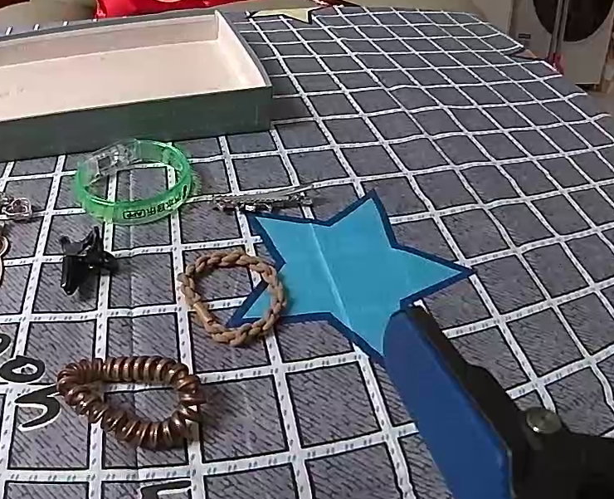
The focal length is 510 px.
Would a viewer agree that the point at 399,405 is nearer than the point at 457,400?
No

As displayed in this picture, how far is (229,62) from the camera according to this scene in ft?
1.522

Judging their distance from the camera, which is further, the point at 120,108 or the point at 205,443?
the point at 120,108

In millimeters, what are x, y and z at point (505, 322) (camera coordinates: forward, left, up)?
(254, -106, -40)

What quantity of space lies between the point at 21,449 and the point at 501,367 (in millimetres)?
215

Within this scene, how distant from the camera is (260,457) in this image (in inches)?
7.50

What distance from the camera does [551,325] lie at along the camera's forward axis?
252 millimetres

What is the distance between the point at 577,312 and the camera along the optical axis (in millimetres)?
260

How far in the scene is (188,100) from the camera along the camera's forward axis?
1.097 ft

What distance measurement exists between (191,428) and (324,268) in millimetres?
114

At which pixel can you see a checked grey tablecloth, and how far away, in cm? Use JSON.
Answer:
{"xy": [471, 163], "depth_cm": 36.1}

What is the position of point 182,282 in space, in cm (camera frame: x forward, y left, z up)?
(24.8, 6.1, -1.7)

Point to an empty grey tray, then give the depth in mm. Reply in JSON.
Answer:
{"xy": [90, 126], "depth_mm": 322}

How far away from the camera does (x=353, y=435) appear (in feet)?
0.663

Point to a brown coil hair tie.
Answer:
(133, 402)

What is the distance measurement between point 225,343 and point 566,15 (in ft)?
5.171

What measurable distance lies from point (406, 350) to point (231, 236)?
0.190m

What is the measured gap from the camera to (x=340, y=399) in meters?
0.215

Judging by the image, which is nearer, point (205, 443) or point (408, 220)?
point (205, 443)

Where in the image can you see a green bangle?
[137, 180]

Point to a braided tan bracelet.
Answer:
[232, 296]

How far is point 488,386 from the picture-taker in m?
0.087
